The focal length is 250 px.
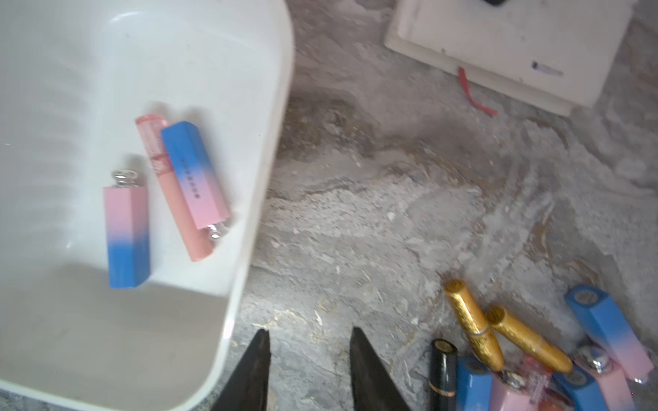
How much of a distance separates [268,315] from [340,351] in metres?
0.068

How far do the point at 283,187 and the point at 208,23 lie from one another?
4.84 inches

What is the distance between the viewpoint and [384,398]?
2.51 inches

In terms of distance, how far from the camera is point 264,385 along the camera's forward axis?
8.2cm

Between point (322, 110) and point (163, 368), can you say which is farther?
point (322, 110)

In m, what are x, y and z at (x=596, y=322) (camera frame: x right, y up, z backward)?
(0.203, -0.083, -0.205)

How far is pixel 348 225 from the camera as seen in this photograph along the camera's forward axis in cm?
20.0

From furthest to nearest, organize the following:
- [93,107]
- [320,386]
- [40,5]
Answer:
1. [320,386]
2. [93,107]
3. [40,5]

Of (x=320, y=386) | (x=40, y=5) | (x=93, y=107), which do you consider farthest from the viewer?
(x=320, y=386)

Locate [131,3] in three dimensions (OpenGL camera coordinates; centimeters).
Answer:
(-14.3, 13.6, -16.6)

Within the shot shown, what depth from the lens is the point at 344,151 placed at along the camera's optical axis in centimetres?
19.3

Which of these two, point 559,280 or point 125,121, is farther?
point 559,280

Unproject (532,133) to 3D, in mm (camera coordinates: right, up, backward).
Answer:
(157, 53, -203)

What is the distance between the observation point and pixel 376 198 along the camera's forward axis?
0.653 feet

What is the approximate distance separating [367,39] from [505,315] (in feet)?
0.731

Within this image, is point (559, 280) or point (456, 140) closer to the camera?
point (456, 140)

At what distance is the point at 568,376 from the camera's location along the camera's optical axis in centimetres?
22.0

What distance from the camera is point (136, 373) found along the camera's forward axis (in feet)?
0.452

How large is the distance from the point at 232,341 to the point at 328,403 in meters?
0.099

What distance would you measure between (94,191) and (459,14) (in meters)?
0.293

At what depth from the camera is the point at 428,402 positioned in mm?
224

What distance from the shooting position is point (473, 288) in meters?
0.214

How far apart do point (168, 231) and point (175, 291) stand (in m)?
0.044
